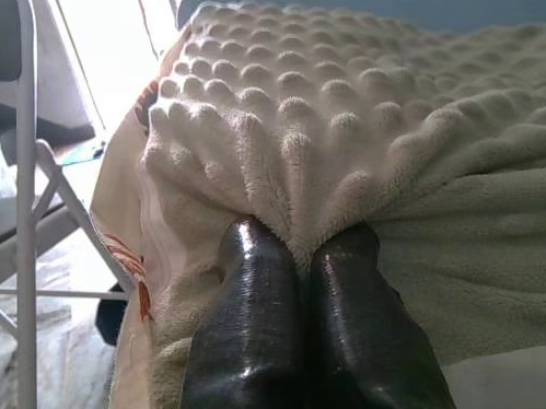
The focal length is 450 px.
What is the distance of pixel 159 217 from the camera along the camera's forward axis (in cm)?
12.2

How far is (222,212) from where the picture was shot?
4.31 inches

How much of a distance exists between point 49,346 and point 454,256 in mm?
1087

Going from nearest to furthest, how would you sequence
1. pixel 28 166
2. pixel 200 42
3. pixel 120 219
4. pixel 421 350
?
pixel 421 350, pixel 120 219, pixel 200 42, pixel 28 166

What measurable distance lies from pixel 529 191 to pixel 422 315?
0.04m

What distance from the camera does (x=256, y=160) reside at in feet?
0.33

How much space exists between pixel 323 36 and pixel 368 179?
108mm

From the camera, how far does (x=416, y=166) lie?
0.10 meters

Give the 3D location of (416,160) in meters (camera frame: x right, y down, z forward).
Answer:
(0.031, -0.010, 0.099)

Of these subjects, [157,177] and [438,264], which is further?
[157,177]

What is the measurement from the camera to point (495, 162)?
0.11 meters

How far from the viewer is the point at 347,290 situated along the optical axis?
0.227 feet

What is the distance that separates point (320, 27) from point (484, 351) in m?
0.14

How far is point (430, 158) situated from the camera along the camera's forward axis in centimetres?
10.1

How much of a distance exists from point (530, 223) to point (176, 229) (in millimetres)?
84

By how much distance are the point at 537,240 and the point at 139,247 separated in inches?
4.14

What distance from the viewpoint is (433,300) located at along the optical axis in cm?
9.8

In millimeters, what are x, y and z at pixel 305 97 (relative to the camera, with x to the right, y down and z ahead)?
(9, -31, 131)

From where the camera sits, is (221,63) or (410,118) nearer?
(410,118)

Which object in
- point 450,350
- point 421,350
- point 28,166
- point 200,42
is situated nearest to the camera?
point 421,350

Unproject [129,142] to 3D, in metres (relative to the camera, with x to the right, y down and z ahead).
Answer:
(-0.054, -0.023, 0.167)

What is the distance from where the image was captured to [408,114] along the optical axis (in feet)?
0.38

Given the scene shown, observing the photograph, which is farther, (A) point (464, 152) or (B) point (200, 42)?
(B) point (200, 42)
